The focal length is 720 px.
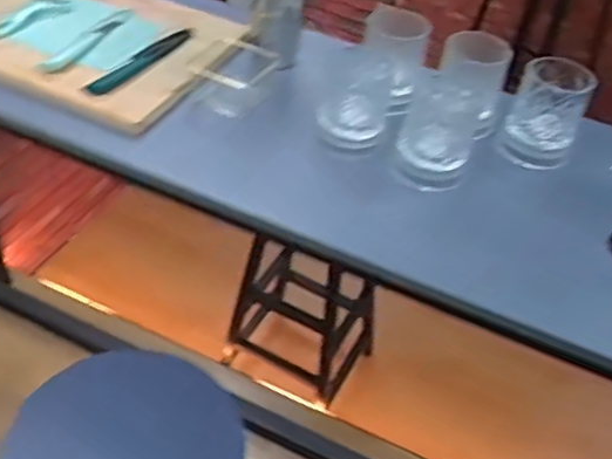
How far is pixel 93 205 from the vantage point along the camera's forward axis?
1.843 meters

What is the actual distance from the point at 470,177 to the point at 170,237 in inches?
46.02

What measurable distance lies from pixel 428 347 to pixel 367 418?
25.5cm

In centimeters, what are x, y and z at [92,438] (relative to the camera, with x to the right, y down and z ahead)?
(-26.0, 25.4, 87.0)

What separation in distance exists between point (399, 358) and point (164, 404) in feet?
3.280

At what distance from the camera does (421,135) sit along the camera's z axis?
792 millimetres

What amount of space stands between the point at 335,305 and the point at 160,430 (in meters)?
0.946

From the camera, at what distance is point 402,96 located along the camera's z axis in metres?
0.876

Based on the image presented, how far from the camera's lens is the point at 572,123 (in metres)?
0.812

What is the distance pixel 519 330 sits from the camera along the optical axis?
682mm

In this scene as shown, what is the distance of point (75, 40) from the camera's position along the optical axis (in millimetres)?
940

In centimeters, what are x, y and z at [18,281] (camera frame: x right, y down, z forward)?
(-71.1, 12.9, 176.9)

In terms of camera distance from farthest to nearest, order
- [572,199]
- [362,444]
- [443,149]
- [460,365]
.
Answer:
[460,365] → [362,444] → [572,199] → [443,149]

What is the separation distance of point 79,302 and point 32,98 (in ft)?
3.378

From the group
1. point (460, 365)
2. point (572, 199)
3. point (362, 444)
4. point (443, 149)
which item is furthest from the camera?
point (460, 365)

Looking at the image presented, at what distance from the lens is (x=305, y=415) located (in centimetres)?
166.0

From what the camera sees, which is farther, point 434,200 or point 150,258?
point 150,258

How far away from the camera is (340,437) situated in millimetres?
1624

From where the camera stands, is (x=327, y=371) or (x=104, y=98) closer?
(x=104, y=98)

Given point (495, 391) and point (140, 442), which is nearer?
point (140, 442)

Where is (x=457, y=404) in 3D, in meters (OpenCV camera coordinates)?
(0.398, 0.459, 1.888)

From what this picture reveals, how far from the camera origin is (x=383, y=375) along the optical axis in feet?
6.178

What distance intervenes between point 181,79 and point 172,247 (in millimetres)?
1068
